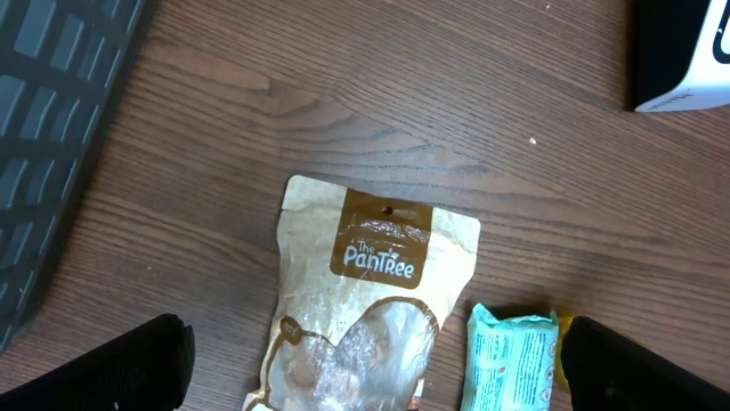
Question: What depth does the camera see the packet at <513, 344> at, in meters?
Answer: 0.289 m.

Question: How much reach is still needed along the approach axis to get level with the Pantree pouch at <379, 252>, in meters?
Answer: 0.157 m.

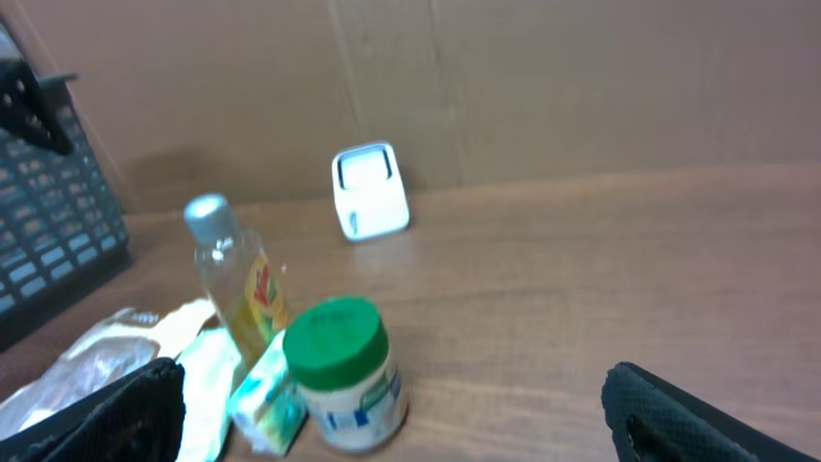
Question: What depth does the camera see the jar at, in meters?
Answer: 0.245 m.

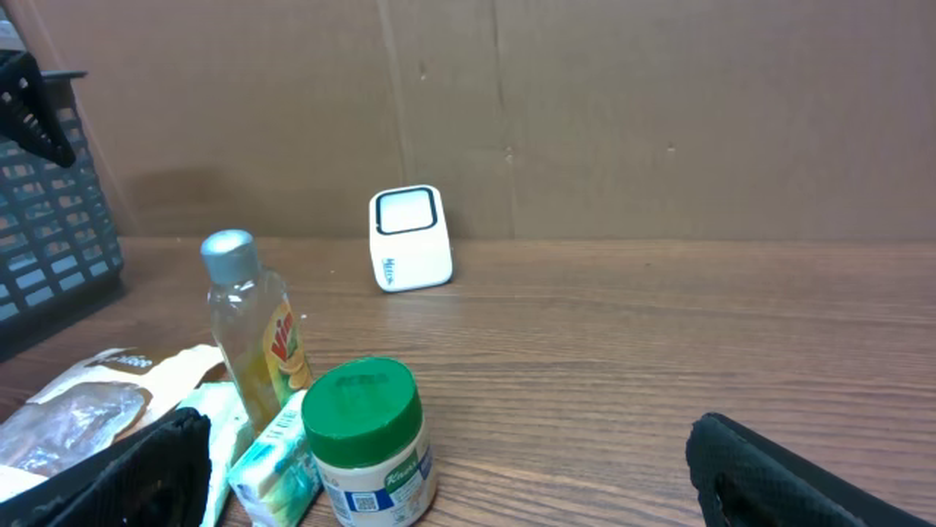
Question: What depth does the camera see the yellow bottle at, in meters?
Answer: 0.306 m.

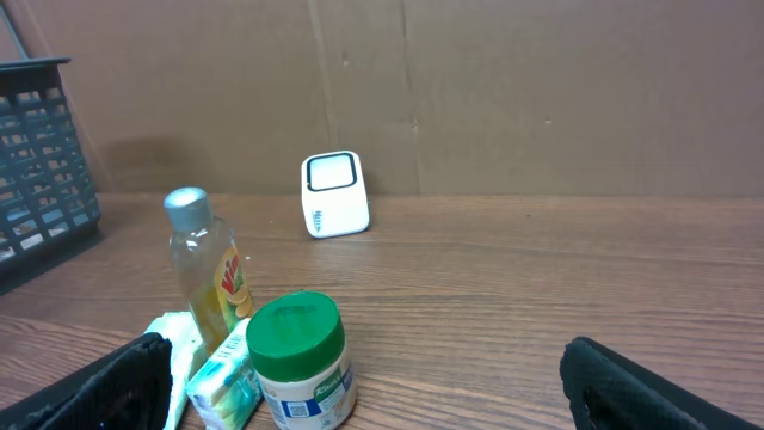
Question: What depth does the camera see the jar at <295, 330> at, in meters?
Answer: 0.263 m.

